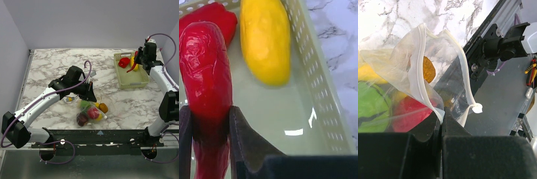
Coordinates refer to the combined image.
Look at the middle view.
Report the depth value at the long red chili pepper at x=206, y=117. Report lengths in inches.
Estimated at 5.0 in.
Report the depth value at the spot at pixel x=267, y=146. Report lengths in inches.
Estimated at 3.5 in.
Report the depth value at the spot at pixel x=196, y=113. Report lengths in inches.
Estimated at 5.0 in.
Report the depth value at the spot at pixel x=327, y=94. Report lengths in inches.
Estimated at 10.7 in.
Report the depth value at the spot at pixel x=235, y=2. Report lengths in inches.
Estimated at 13.0 in.
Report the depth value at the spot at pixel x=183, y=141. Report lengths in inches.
Estimated at 3.8 in.
